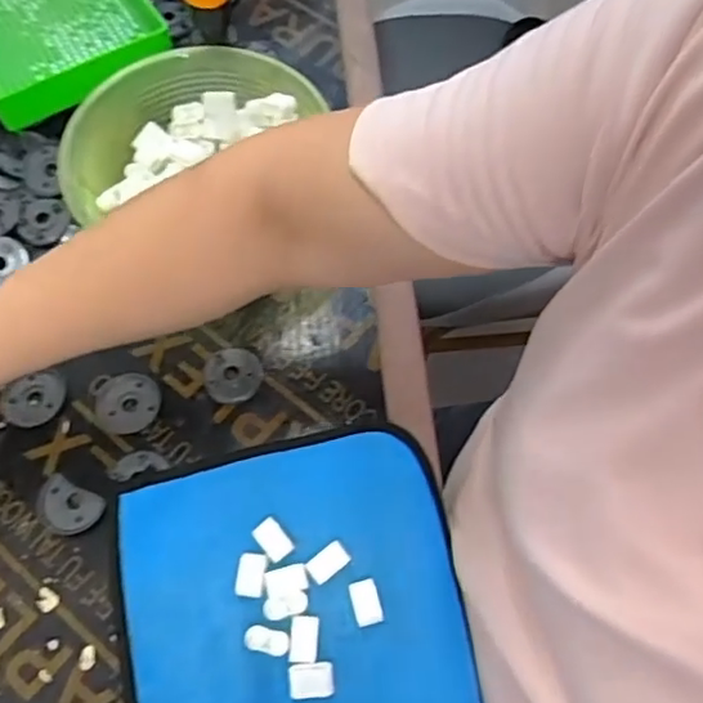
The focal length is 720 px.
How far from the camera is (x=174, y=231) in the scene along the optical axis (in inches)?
14.59

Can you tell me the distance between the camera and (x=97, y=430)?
49.4cm

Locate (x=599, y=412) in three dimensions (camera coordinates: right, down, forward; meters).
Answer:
(0.100, 0.025, 0.288)

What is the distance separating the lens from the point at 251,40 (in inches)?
24.79

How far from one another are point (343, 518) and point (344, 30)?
1.409 ft

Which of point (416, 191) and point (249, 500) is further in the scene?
point (249, 500)

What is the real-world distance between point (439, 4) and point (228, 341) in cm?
59.2

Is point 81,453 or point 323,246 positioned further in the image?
point 81,453

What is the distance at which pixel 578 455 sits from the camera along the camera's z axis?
11.65 inches

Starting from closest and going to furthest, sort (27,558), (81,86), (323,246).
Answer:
(323,246)
(27,558)
(81,86)

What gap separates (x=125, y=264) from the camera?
377 mm

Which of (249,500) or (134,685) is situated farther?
(249,500)

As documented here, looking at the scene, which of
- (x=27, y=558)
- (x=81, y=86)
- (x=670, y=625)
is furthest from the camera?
(x=81, y=86)

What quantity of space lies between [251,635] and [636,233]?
0.309 metres

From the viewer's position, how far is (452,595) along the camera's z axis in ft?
1.423

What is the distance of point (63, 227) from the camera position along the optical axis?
549 mm

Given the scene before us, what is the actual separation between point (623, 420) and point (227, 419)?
0.946ft

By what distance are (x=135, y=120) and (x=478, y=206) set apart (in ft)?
1.199

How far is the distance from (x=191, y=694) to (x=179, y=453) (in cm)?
14.9

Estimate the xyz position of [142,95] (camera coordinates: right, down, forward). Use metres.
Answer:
(-0.161, -0.197, 0.553)

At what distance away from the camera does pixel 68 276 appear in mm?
381

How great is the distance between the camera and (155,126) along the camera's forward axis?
564 millimetres

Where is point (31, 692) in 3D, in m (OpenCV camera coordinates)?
(-0.189, 0.201, 0.424)
